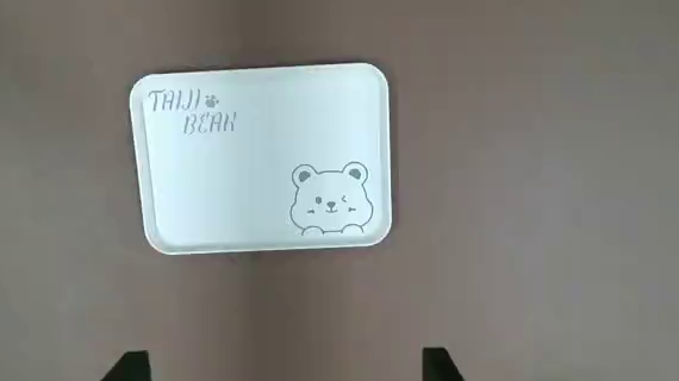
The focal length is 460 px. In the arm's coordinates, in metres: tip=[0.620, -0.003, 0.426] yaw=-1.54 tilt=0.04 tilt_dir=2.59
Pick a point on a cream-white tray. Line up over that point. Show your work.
Cream-white tray: at (260, 157)
Spot straight below the gripper: (318, 183)
Offset right in the image ≈ -0.071 m
Offset up in the image ≈ 0.031 m
Image right, in the arm's axes = (cos(yaw), sin(yaw)) = (cos(-1.54), sin(-1.54)) = (0.031, -1.000)
Image up, in the arm's axes = (-sin(yaw), cos(yaw)) = (1.000, 0.031)
Move = offset right × image right + offset up × image up = -0.071 × (0.031, -1.000) + 0.031 × (1.000, 0.031) = (0.029, 0.072) m
Target = tip + move = (0.620, -0.003) + (0.029, 0.072) = (0.649, 0.069) m
Distance to move = √(0.029² + 0.072²) = 0.078 m
Lined up before the move (within 0.02 m)? 0.078 ≥ 0.02, so no
